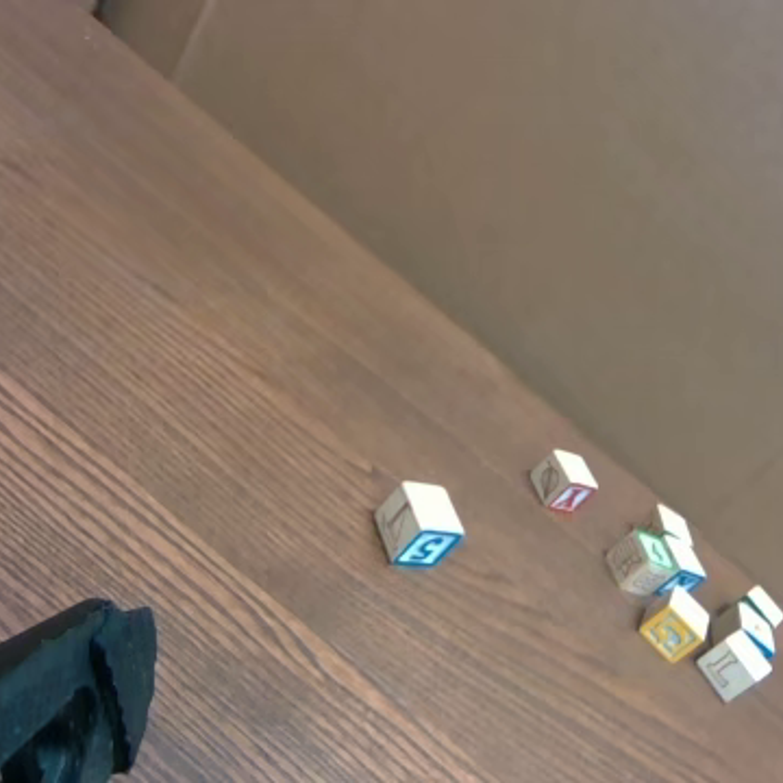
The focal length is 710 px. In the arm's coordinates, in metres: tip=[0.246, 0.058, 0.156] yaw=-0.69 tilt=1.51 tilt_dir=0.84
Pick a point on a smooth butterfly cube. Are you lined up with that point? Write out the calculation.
Smooth butterfly cube: pixel (677, 618)
Going straight down, the gripper lands: below the picture
Error right in the picture: about 0.262 m
Error up in the picture: about 0.248 m
Picture right, in the arm's axes = (cos(yaw), sin(yaw)) = (cos(-0.69), sin(-0.69)) = (0.771, -0.637)
Picture up, in the arm's axes = (-sin(yaw), cos(yaw)) = (0.637, 0.771)
Move = error right * picture right + error up * picture up = 0.262 * (0.771, -0.637) + 0.248 * (0.637, 0.771) = (0.360, 0.024) m
New position = tip + move = (0.246, 0.058) + (0.360, 0.024) = (0.606, 0.082) m
Length of the move = sqrt(0.360^2 + 0.024^2) = 0.361 m
Lined up (within 0.02 m)? 0.361 >= 0.02, so no
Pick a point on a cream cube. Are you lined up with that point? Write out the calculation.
Cream cube: pixel (416, 518)
Going straight down, the gripper lands: below the picture
Error right in the picture: about 0.067 m
Error up in the picture: about 0.203 m
Picture right, in the arm's axes = (cos(yaw), sin(yaw)) = (cos(-0.69), sin(-0.69)) = (0.771, -0.637)
Picture up, in the arm's axes = (-sin(yaw), cos(yaw)) = (0.637, 0.771)
Move = error right * picture right + error up * picture up = 0.067 * (0.771, -0.637) + 0.203 * (0.637, 0.771) = (0.181, 0.114) m
New position = tip + move = (0.246, 0.058) + (0.181, 0.114) = (0.427, 0.172) m
Length of the move = sqrt(0.181^2 + 0.114^2) = 0.214 m
Lined up (within 0.02 m)? 0.214 >= 0.02, so no
